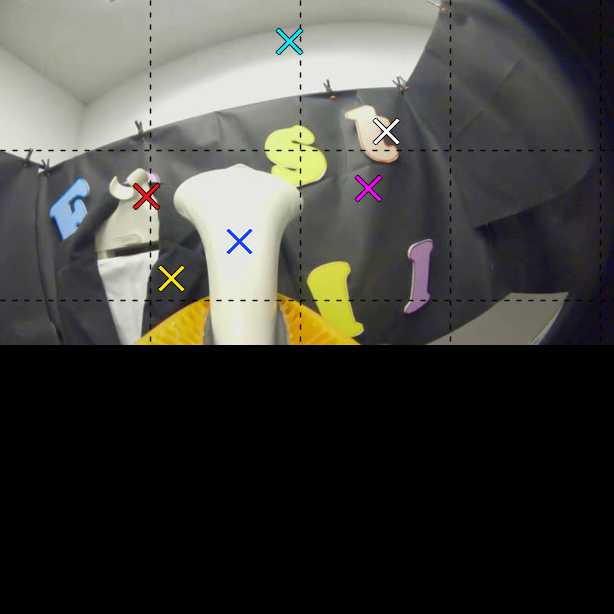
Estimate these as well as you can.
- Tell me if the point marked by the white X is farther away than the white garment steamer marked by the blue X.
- yes
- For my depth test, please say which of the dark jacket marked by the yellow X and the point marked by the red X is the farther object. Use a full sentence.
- Depth comparison of the dark jacket marked by the yellow X and the point marked by the red X: the farther is the point marked by the red X.
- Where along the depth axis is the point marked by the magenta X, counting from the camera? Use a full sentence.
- The range from the camera to the point marked by the magenta X is 77.8 cm.
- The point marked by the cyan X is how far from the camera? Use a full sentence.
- The camera sees the point marked by the cyan X at a depth of 132.6 cm.
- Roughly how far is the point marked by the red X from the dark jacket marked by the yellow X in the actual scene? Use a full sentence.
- Measured point to point, the point marked by the red X and the dark jacket marked by the yellow X are 15.3 cm apart.
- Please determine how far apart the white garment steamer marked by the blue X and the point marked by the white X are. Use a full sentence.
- The distance from the white garment steamer marked by the blue X to the point marked by the white X is 89.5 cm.
